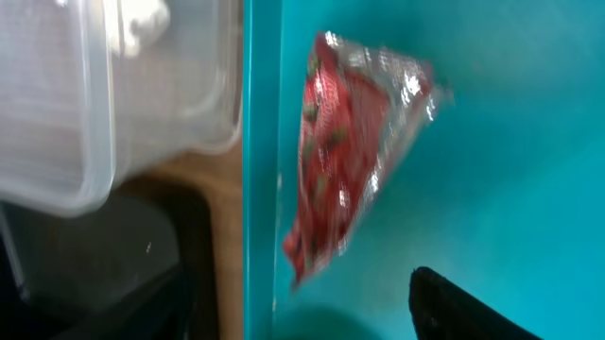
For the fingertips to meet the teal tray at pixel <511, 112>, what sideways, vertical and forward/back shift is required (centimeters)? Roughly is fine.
10 cm to the right; 3 cm up; 7 cm forward
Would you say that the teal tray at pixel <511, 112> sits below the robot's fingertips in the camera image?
no
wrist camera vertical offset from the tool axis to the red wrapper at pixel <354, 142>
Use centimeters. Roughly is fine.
2 cm up
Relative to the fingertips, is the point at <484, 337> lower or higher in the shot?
lower
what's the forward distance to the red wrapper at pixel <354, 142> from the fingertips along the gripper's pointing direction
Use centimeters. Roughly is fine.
7 cm
